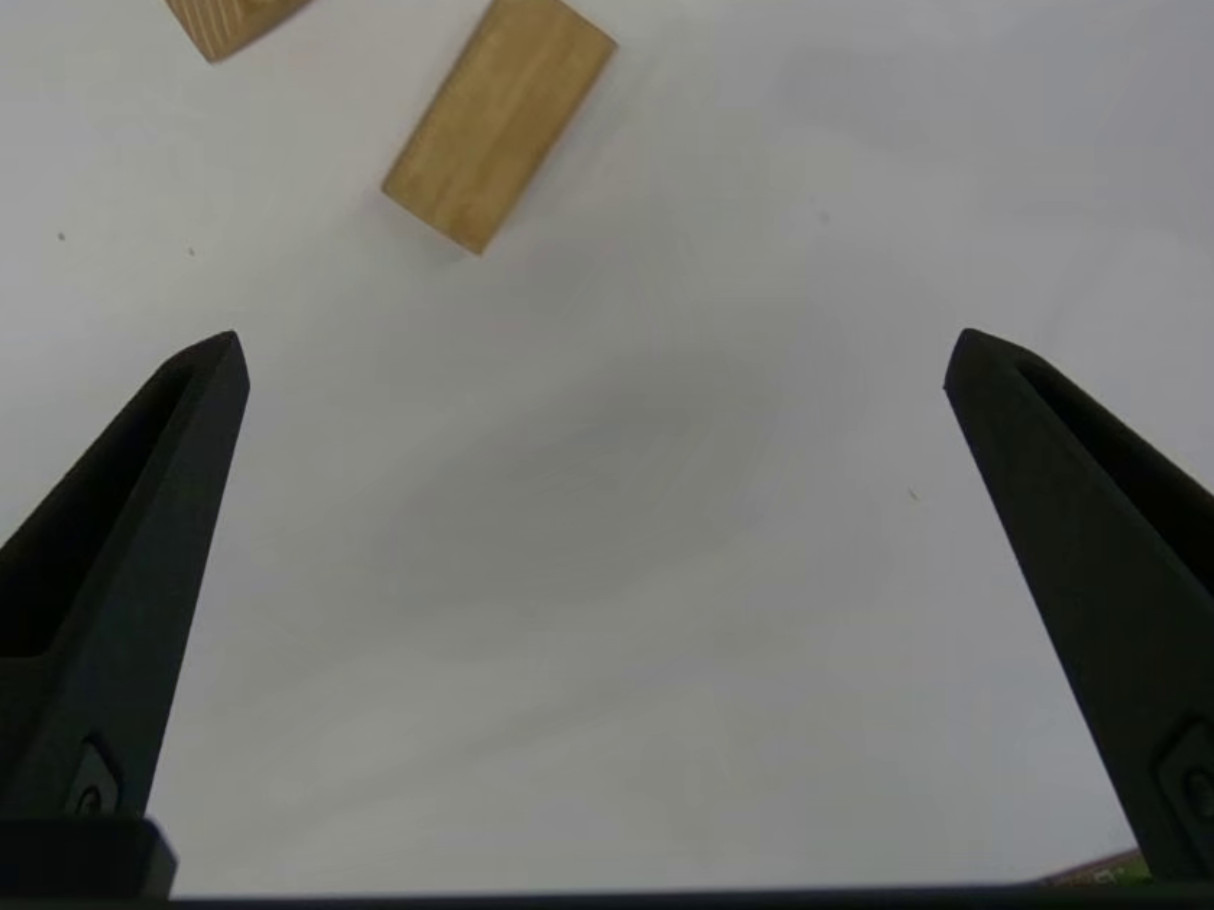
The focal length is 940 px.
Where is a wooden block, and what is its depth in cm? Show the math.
Pixel: (537, 51)
Edge pixels: (428, 223), (565, 6)
Apparent size = √((565 − 428)² + (223 − 6)²) = 257 px
True size ≈ 5.9 cm
Distance from the camera = focal length × true size / apparent size = 940 × 5.9 / 257 = 21.6 cm
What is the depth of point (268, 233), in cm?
26.2
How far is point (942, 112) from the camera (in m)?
0.241
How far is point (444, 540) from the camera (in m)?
0.293
